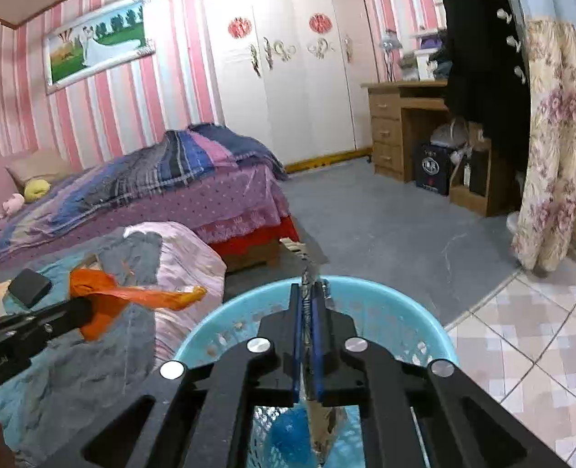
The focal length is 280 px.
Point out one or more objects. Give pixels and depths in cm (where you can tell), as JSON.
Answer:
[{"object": "orange bag", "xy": [129, 298], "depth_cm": 13.0}, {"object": "floral curtain", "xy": [562, 136]}, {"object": "basket", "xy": [420, 309], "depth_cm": 23.4}]

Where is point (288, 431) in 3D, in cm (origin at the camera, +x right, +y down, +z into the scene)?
(-0.3, 28.1, 32.6)

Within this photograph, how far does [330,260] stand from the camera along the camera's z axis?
122.5 centimetres

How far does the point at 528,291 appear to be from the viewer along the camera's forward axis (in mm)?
735

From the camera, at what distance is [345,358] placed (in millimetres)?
74

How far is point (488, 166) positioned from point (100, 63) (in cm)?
339.3

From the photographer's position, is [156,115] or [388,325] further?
[156,115]

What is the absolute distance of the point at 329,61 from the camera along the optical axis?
2.203 metres

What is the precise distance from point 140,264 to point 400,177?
189.3cm

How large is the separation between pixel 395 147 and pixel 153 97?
2338mm

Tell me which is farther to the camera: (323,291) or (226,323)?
(226,323)

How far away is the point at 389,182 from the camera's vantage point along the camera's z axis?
1.929 m

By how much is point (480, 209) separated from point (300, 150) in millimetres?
1651

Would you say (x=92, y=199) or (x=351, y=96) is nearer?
(x=92, y=199)

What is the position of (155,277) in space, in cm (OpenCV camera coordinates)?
(-20.5, 6.9, 39.9)

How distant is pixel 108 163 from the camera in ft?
6.522

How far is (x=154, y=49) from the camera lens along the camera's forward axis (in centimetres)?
213.9

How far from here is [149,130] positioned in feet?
8.181
